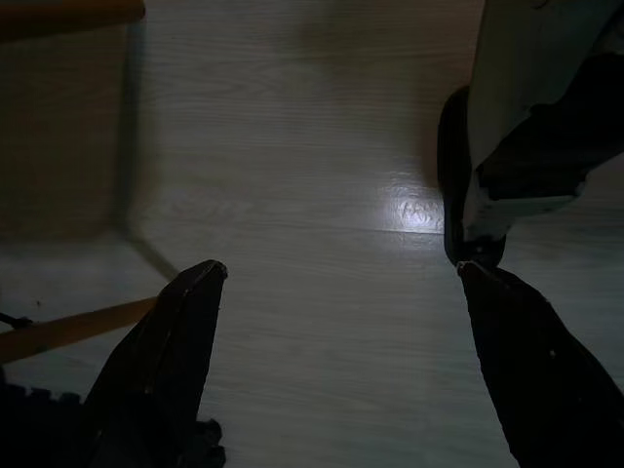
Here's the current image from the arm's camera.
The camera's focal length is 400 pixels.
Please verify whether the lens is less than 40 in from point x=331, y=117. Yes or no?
yes
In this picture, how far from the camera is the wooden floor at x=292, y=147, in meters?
0.497 m
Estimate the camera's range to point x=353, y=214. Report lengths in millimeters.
507 mm
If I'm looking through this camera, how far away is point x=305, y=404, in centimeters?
57.9 cm
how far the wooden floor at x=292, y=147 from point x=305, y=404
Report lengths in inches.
14.4 in
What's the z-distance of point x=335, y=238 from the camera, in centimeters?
51.8 cm
